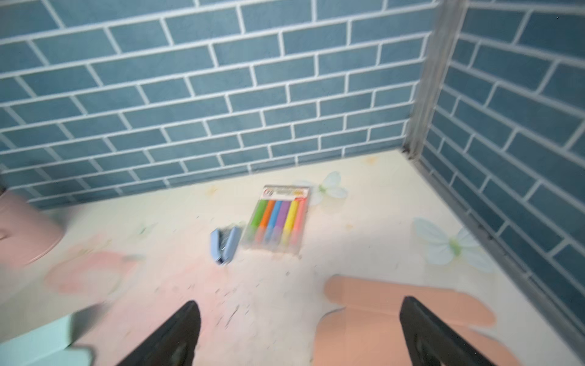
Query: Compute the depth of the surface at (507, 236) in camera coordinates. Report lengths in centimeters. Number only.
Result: 34.4
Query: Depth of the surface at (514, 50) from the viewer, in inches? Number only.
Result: 11.6
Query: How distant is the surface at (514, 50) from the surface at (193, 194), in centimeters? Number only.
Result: 61.9
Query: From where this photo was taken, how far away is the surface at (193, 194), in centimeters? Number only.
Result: 48.5
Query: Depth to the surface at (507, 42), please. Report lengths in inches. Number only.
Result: 11.9
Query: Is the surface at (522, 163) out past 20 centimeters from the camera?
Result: yes
